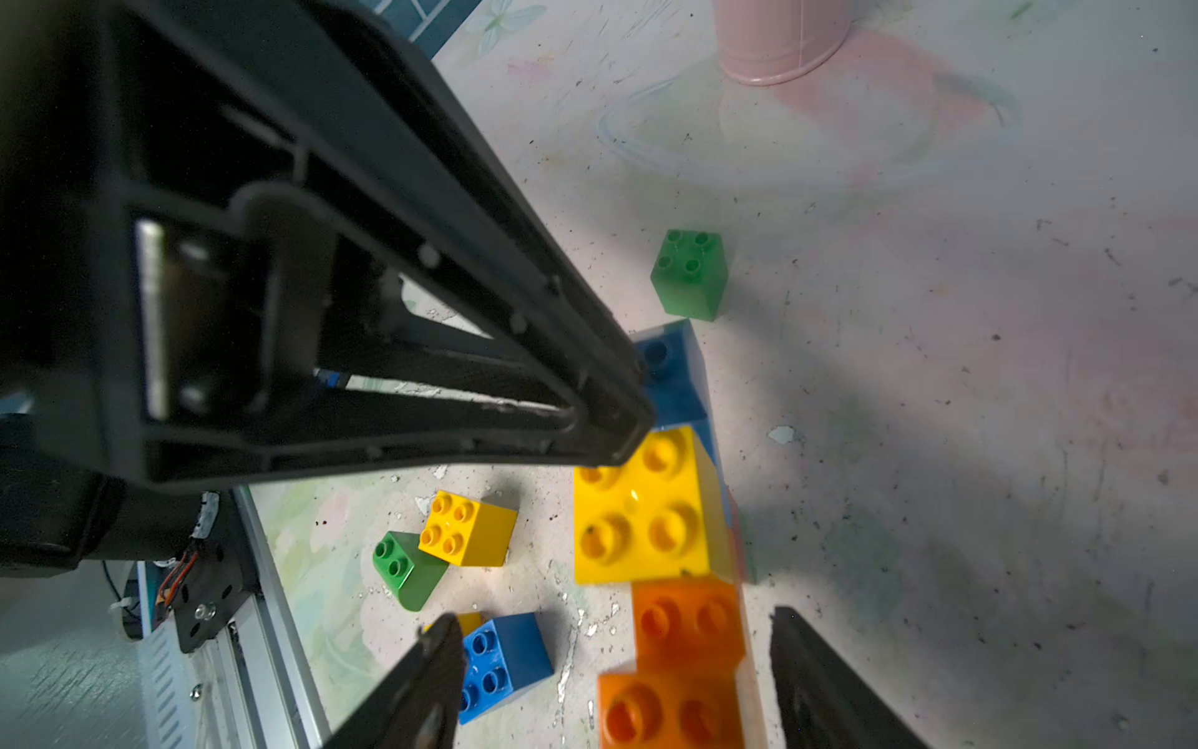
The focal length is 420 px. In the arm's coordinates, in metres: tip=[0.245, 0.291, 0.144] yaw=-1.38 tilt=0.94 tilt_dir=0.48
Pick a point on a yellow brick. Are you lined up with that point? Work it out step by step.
Yellow brick: pixel (468, 528)
Going straight down, the gripper lands at: (625, 625)
Gap right in the picture ≈ -0.116 m
Gap up in the picture ≈ 0.036 m
Picture right, in the arm's axes = (cos(yaw), sin(yaw)) = (cos(-1.38), sin(-1.38)) = (0.190, -0.982)
Picture up, in the arm's axes = (-sin(yaw), cos(yaw)) = (0.982, 0.190)
Move = gap right × picture right + gap up × picture up = -0.116 × (0.190, -0.982) + 0.036 × (0.982, 0.190) = (0.013, 0.121) m
New position = tip + move = (0.245, 0.291) + (0.013, 0.121) = (0.258, 0.412) m
Distance to move = √(0.013² + 0.121²) = 0.122 m
Lined up (within 0.02 m)? 0.122 ≥ 0.02, so no
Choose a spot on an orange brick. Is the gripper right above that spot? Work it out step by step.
Orange brick: pixel (684, 612)
Going straight down, the gripper lands at: (625, 625)
Gap right in the picture ≈ 0.015 m
Gap up in the picture ≈ 0.003 m
Picture right, in the arm's axes = (cos(yaw), sin(yaw)) = (cos(-1.38), sin(-1.38)) = (0.190, -0.982)
Picture up, in the arm's axes = (-sin(yaw), cos(yaw)) = (0.982, 0.190)
Move = gap right × picture right + gap up × picture up = 0.015 × (0.190, -0.982) + 0.003 × (0.982, 0.190) = (0.006, -0.014) m
New position = tip + move = (0.245, 0.291) + (0.006, -0.014) = (0.251, 0.277) m
Distance to move = √(0.006² + (-0.014)²) = 0.015 m
Lined up (within 0.02 m)? 0.015 < 0.02, so yes
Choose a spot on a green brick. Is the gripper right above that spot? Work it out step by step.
Green brick: pixel (409, 570)
Going straight down, the gripper lands at: (625, 625)
Gap right in the picture ≈ -0.164 m
Gap up in the picture ≈ 0.017 m
Picture right, in the arm's axes = (cos(yaw), sin(yaw)) = (cos(-1.38), sin(-1.38)) = (0.190, -0.982)
Picture up, in the arm's axes = (-sin(yaw), cos(yaw)) = (0.982, 0.190)
Move = gap right × picture right + gap up × picture up = -0.164 × (0.190, -0.982) + 0.017 × (0.982, 0.190) = (-0.014, 0.164) m
New position = tip + move = (0.245, 0.291) + (-0.014, 0.164) = (0.231, 0.455) m
Distance to move = √((-0.014)² + 0.164²) = 0.165 m
Lined up (within 0.02 m)? 0.165 ≥ 0.02, so no
